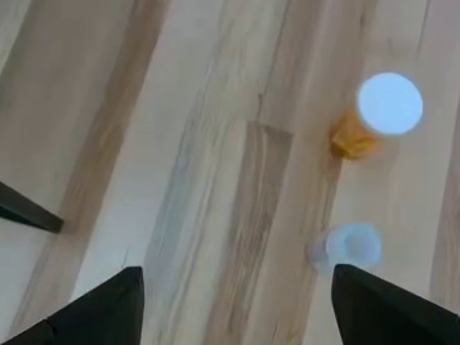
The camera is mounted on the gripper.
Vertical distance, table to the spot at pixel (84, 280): 0.000 m
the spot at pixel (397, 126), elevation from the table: 0.065 m
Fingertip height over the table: 0.211 m
